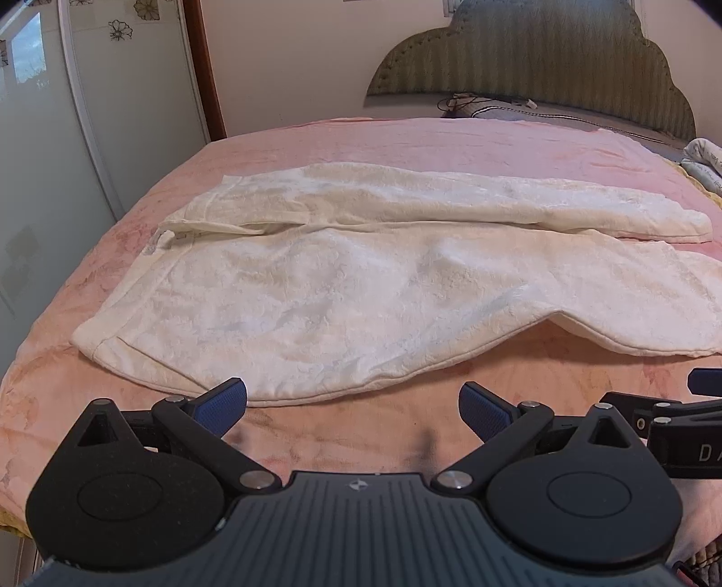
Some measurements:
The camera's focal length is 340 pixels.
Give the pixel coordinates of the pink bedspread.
(x=406, y=144)
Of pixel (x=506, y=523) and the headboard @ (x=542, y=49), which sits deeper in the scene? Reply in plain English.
Ranking pixel (x=506, y=523) and the headboard @ (x=542, y=49) by depth, the farther comes out as the headboard @ (x=542, y=49).
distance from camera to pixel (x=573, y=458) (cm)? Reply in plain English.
In camera coordinates, pixel (x=573, y=458) has a depth of 6.0 cm.
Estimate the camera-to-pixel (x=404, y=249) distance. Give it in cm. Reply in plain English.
The camera sees pixel (x=404, y=249) at a depth of 33.1 cm.
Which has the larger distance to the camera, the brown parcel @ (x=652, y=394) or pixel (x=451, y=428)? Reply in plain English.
This image doesn't seem to have a brown parcel in it.
